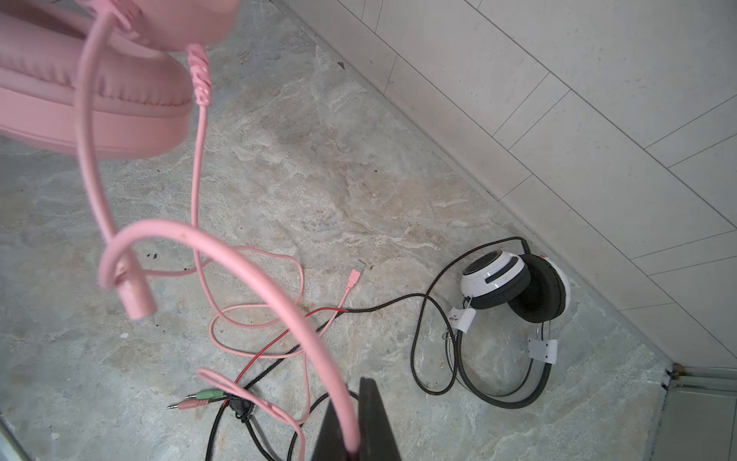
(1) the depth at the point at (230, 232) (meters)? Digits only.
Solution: 0.403
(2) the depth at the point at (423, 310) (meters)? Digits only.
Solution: 0.424
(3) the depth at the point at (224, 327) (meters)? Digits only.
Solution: 0.361
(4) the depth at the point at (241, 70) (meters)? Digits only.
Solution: 0.505
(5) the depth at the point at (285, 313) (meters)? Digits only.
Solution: 0.063
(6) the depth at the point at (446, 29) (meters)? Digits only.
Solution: 0.422
